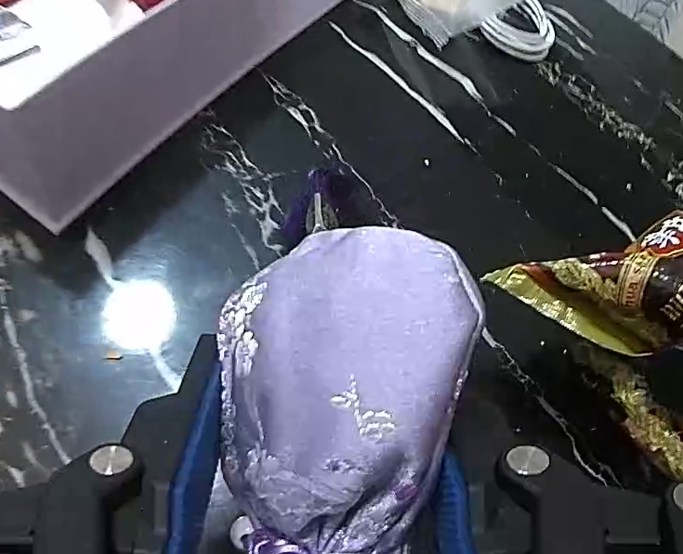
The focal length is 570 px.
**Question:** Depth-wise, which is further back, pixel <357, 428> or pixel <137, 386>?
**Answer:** pixel <137, 386>

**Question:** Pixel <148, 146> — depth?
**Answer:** about 21.4 centimeters

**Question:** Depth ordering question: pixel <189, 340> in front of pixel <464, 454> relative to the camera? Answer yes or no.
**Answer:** no

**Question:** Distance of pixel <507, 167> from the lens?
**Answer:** about 23.4 centimeters

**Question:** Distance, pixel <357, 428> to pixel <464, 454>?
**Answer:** about 1.9 centimeters

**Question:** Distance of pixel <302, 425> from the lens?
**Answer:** about 8.6 centimeters

